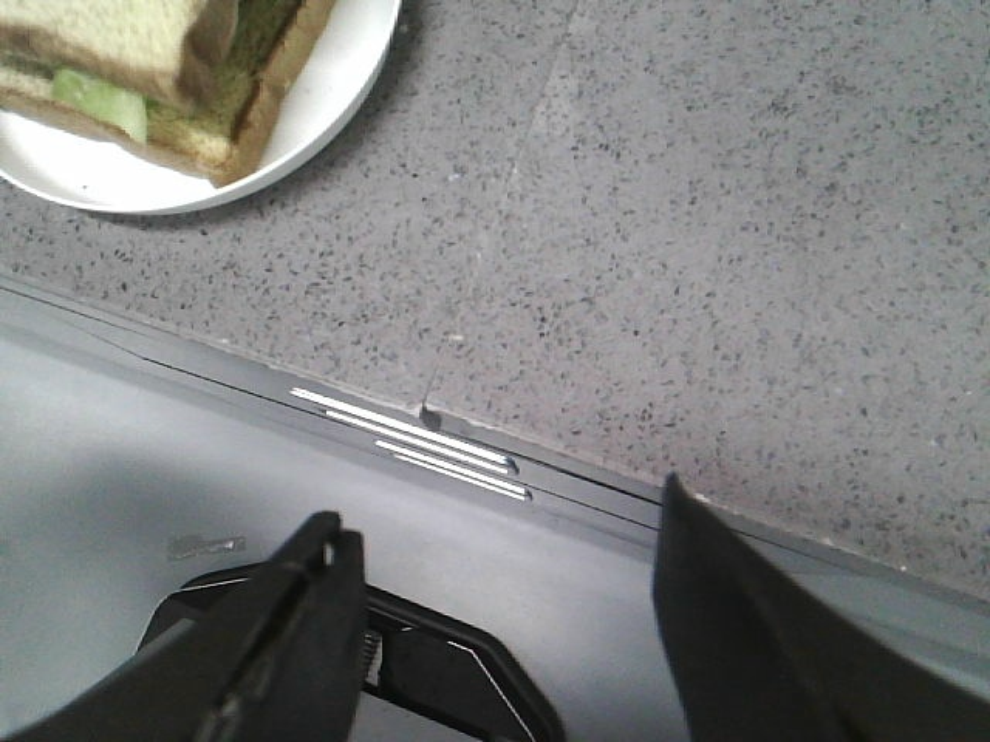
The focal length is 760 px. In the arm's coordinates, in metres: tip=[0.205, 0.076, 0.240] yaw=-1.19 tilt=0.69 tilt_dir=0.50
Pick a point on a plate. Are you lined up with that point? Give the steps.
Plate: at (67, 169)
Spot straight below the gripper: (583, 601)
Offset right in the picture ~ -0.176 m
Offset up in the picture ~ 0.155 m
Picture right, in the arm's axes = (cos(yaw), sin(yaw)) = (cos(-1.19), sin(-1.19)) = (0.372, -0.928)
Picture up, in the arm's axes = (-sin(yaw), cos(yaw)) = (0.928, 0.372)
Move = offset right * picture right + offset up * picture up = -0.176 * (0.372, -0.928) + 0.155 * (0.928, 0.372) = (0.078, 0.221) m
Goal = tip + move = (0.205, 0.076) + (0.078, 0.221) = (0.283, 0.297) m
Distance to move = sqrt(0.078**2 + 0.221**2) = 0.234 m
Lined up (within 0.02 m)? 0.234 >= 0.02, so no
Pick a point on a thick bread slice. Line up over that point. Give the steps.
Thick bread slice: at (157, 47)
Spot straight below the gripper: (583, 601)
Offset right in the picture ~ -0.111 m
Offset up in the picture ~ 0.161 m
Picture right, in the arm's axes = (cos(yaw), sin(yaw)) = (cos(-1.19), sin(-1.19)) = (0.372, -0.928)
Picture up, in the arm's axes = (-sin(yaw), cos(yaw)) = (0.928, 0.372)
Move = offset right * picture right + offset up * picture up = -0.111 * (0.372, -0.928) + 0.161 * (0.928, 0.372) = (0.108, 0.163) m
Goal = tip + move = (0.205, 0.076) + (0.108, 0.163) = (0.313, 0.239) m
Distance to move = sqrt(0.108**2 + 0.163**2) = 0.196 m
Lined up before moving (within 0.02 m)? 0.196 >= 0.02, so no
